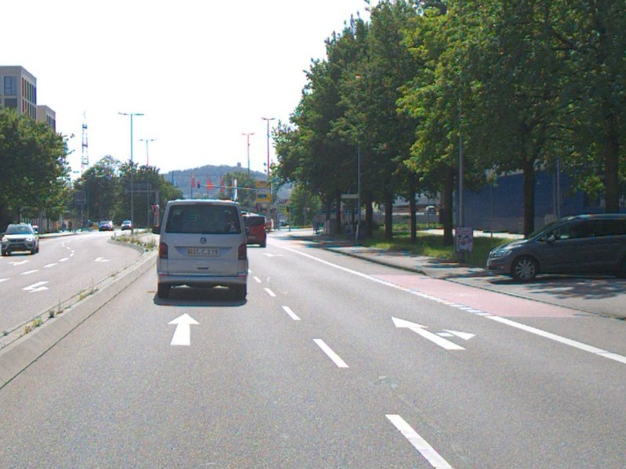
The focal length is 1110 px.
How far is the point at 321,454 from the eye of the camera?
24.9ft

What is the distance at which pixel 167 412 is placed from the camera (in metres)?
9.13

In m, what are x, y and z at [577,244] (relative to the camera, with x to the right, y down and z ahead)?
(7.05, 0.26, 30.58)

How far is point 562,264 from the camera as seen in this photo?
100 ft

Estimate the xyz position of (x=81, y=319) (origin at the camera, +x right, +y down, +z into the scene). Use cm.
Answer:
(-352, 125, 1677)

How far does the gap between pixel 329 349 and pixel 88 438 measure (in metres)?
6.39

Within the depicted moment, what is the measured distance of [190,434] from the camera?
819 centimetres

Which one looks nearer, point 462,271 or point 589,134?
point 462,271

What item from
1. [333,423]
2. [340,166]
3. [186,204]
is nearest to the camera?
[333,423]

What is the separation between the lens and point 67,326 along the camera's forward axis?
15300 millimetres

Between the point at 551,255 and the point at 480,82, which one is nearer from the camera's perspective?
the point at 551,255

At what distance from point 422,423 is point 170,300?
552 inches

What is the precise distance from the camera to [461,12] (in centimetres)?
4238

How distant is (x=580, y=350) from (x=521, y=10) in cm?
2957

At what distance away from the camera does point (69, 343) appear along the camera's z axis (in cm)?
1406

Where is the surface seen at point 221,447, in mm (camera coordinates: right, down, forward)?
(-639, 1419, 7753)

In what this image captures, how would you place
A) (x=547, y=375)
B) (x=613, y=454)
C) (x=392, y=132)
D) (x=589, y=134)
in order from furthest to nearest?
1. (x=392, y=132)
2. (x=589, y=134)
3. (x=547, y=375)
4. (x=613, y=454)

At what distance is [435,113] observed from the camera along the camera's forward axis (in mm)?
44844

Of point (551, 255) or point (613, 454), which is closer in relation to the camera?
point (613, 454)

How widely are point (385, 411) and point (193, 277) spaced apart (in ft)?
41.1

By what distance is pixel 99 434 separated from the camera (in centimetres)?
806

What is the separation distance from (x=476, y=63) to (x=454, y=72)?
3820mm

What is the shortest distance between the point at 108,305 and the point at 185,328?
458 cm
